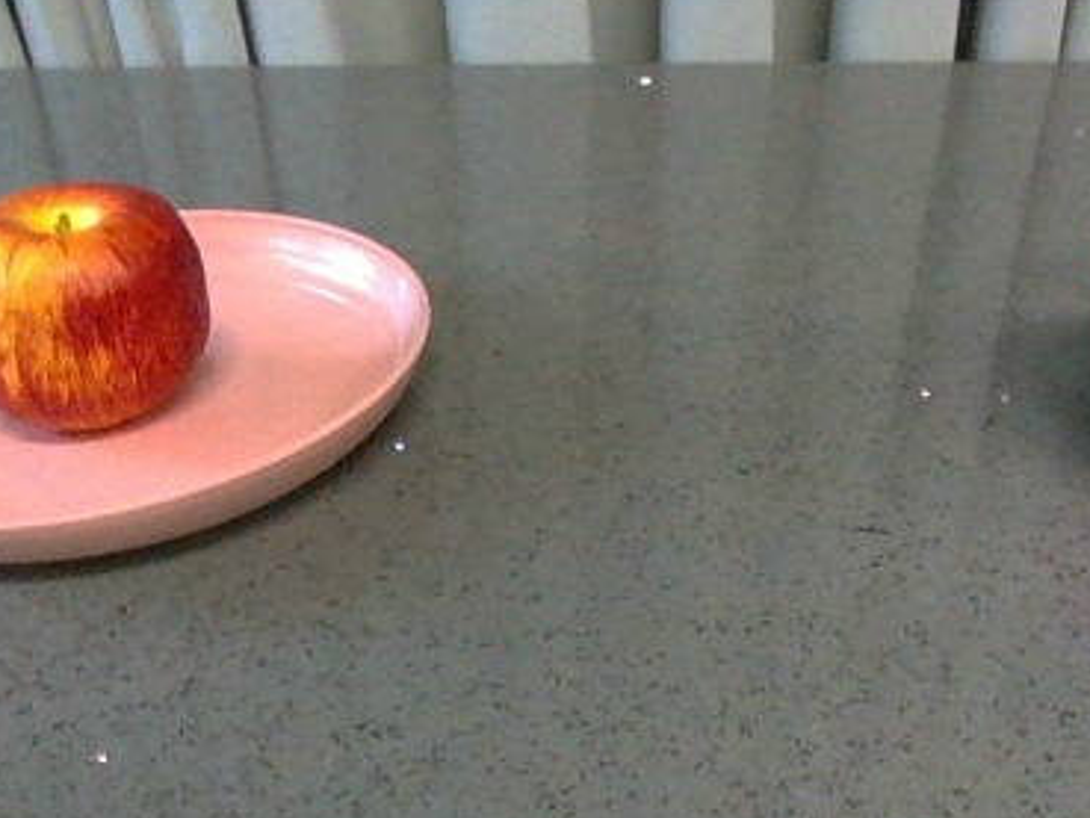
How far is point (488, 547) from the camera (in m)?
0.312
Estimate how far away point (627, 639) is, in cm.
28.1
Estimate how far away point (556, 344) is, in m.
0.409
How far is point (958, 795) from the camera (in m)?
0.241
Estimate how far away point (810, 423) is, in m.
0.363
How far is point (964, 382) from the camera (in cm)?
38.7
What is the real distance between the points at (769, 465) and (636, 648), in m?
0.089
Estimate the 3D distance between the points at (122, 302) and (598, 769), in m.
0.184
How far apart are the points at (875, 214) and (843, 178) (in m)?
0.048
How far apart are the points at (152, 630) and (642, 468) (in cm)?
14.3
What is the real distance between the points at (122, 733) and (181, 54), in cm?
56.5
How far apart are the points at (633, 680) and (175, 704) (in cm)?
10.5
